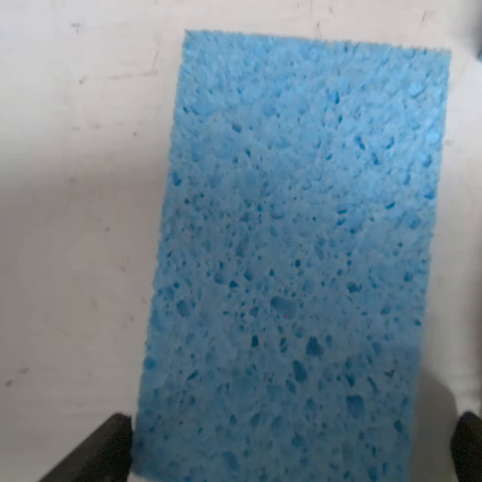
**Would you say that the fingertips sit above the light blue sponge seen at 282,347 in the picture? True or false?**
false

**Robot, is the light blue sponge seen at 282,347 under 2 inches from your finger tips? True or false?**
true

